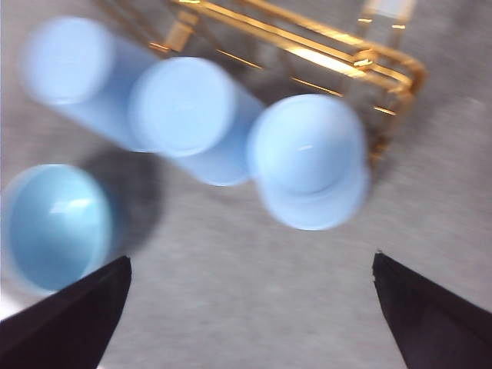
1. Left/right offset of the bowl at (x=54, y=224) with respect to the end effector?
For the bowl at (x=54, y=224): 21.4 cm to the left.
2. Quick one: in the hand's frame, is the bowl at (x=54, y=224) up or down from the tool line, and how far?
For the arm to point straight at the bowl at (x=54, y=224), its up/down shift in the tool frame is 10.6 cm down.
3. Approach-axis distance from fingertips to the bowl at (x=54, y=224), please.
The bowl at (x=54, y=224) is 23.1 cm ahead.
